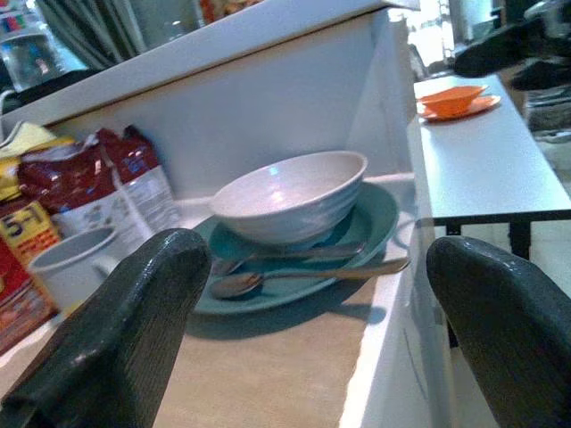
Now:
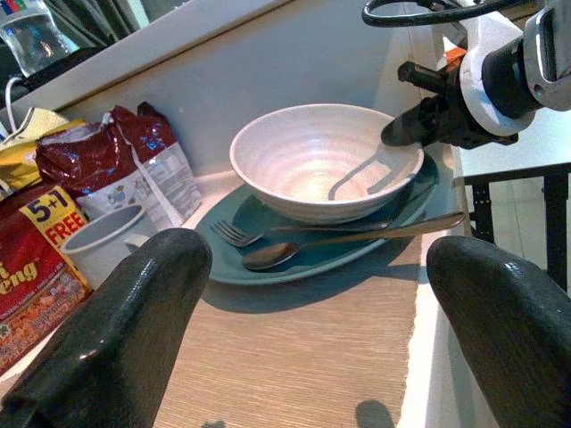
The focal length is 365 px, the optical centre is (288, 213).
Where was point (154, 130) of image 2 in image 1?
[138, 153]
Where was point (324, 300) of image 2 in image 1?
[278, 333]
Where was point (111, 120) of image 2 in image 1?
[96, 142]
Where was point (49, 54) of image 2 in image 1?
[45, 72]
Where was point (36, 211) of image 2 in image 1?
[8, 226]
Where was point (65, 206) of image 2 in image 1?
[39, 223]
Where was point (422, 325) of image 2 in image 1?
[363, 365]
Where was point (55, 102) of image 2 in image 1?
[46, 118]
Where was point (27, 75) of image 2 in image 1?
[21, 89]
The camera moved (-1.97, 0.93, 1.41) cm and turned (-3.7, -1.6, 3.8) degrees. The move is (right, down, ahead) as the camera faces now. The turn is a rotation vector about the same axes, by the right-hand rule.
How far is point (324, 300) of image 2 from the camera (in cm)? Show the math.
In image 1: (278, 333)
Lens distortion: small
Corrected for the turn = (278, 333) rotated by (3.7, 1.6, -3.8) degrees = (295, 307)
Disparity in x = 295 - 324 = -29 px
Pixels from centre = 295 - 288 = 7 px
Depth = (focal length * move right - pixels from centre * move ahead) / disparity = (365 * (-1.97) - 7 * 1.41) / (-29) = (-719.05 - 9.87) / (-29) = -728.92 / (-29) = 25.1 cm
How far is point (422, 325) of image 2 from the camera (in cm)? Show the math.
In image 1: (363, 365)
Lens distortion: small
Corrected for the turn = (363, 365) rotated by (3.7, 1.6, -3.8) degrees = (381, 333)
Disparity in x = 381 - 422 = -41 px
Pixels from centre = 381 - 288 = 93 px
Depth = (focal length * move right - pixels from centre * move ahead) / disparity = (365 * (-1.97) - 93 * 1.41) / (-41) = (-719.05 - 131.13) / (-41) = -850.18 / (-41) = 20.7 cm
